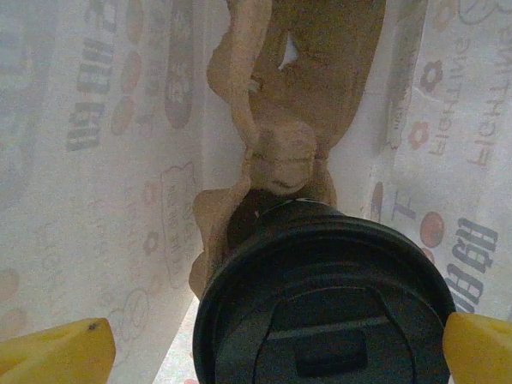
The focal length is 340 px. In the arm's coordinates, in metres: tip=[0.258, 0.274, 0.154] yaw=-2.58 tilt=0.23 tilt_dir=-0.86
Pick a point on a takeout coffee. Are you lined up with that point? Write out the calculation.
Takeout coffee: at (322, 317)
Spot straight below the gripper: (279, 332)
Gap right in the image: about 0.012 m
Gap up in the image: about 0.004 m
Image right, in the arm's axes = (cos(yaw), sin(yaw)) = (cos(-2.58), sin(-2.58)) = (-0.846, -0.533)
Image up, in the arm's axes = (-sin(yaw), cos(yaw)) = (0.533, -0.846)
Move = gap right * image right + gap up * image up = 0.012 * (-0.846, -0.533) + 0.004 * (0.533, -0.846) = (-0.008, -0.010) m
New position = tip + move = (0.258, 0.274) + (-0.008, -0.010) = (0.250, 0.264) m
Length of the move = sqrt((-0.008)^2 + (-0.010)^2) = 0.013 m
Lined up (within 0.02 m)? 0.013 < 0.02, so yes
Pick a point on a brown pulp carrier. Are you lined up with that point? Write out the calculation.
Brown pulp carrier: at (295, 103)
Spot straight below the gripper: (279, 332)
Gap right in the image: about 0.008 m
Gap up in the image: about 0.072 m
Image right, in the arm's axes = (cos(yaw), sin(yaw)) = (cos(-2.58), sin(-2.58)) = (-0.846, -0.533)
Image up, in the arm's axes = (-sin(yaw), cos(yaw)) = (0.533, -0.846)
Move = gap right * image right + gap up * image up = 0.008 * (-0.846, -0.533) + 0.072 * (0.533, -0.846) = (0.032, -0.065) m
New position = tip + move = (0.258, 0.274) + (0.032, -0.065) = (0.290, 0.209) m
Length of the move = sqrt(0.032^2 + (-0.065)^2) = 0.072 m
Lined up (within 0.02 m)? 0.072 >= 0.02, so no
